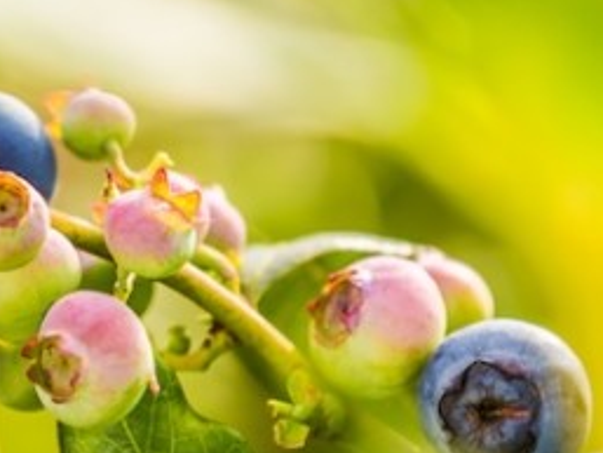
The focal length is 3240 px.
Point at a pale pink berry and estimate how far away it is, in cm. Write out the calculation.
Location: (376, 325)
Edge pixels: (327, 381), (423, 268)
Size in pixels = √((423 − 327)² + (381 − 268)²) = 148 px
Actual size ≈ 1.2 cm
Depth = focal length × actual size ÷ size in pixels = 3240 × 1.2 ÷ 148 = 26.3 cm
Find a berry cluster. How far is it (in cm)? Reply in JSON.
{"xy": [80, 294], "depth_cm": 26.0}
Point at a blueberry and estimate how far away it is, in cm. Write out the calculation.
Location: (505, 404)
Edge pixels: (432, 355), (580, 449)
Size in pixels = √((580 − 432)² + (449 − 355)²) = 175 px
Actual size ≈ 1.4 cm
Depth = focal length × actual size ÷ size in pixels = 3240 × 1.4 ÷ 175 = 25.9 cm
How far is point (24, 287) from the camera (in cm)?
26.2
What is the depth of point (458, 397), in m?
0.27
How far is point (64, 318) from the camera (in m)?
0.26
